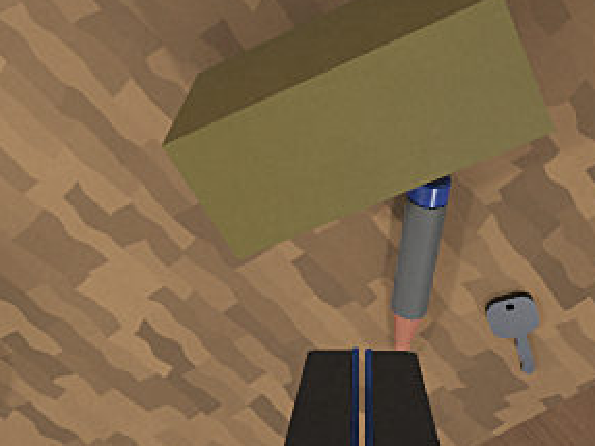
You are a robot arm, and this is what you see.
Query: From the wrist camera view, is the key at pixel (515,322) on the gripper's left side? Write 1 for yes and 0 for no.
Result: 0
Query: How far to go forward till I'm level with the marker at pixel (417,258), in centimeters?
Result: 14.1 centimeters
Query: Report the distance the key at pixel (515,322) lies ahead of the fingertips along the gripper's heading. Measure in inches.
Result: 6.1 inches
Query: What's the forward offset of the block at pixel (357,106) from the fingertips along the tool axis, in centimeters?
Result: 10.0 centimeters
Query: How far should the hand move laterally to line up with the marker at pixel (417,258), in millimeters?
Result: right by 24 millimeters
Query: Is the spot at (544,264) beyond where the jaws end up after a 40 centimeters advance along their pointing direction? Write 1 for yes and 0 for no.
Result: 0
